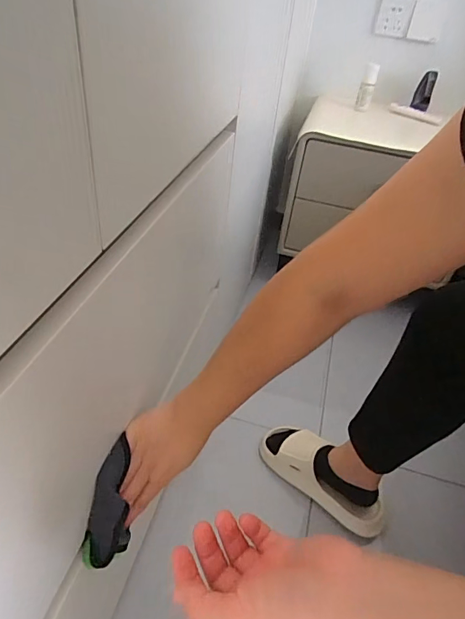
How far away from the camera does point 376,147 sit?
98.4cm

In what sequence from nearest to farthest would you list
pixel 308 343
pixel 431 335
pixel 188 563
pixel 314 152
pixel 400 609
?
pixel 400 609
pixel 188 563
pixel 308 343
pixel 431 335
pixel 314 152

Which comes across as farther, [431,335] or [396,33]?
[396,33]

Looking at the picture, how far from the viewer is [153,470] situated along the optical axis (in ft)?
1.578

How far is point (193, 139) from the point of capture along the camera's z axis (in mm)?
1098

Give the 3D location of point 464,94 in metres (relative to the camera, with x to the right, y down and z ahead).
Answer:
(0.650, -0.603, 1.178)

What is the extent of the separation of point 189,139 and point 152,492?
0.895 meters

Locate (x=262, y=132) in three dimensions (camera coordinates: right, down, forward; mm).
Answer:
(90, -541, 1285)

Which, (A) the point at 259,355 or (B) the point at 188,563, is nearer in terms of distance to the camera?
(B) the point at 188,563

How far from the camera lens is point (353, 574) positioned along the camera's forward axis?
9.06 inches

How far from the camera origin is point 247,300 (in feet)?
4.216

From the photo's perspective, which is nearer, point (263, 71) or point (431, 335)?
point (431, 335)

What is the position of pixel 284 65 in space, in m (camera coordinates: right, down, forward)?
(0.139, -0.660, 1.134)

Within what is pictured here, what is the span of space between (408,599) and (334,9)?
4.357 feet

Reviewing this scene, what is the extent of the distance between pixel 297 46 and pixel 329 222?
0.478 metres

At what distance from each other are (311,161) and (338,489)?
2.538 ft

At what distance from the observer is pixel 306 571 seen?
0.235m

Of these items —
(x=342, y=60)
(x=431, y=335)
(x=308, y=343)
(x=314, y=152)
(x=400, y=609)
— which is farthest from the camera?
(x=342, y=60)

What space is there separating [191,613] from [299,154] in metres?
1.007

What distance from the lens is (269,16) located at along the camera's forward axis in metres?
0.959

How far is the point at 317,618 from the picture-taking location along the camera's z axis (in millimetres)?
218

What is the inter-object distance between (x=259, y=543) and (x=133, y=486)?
210 millimetres

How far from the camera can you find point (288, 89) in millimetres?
1244
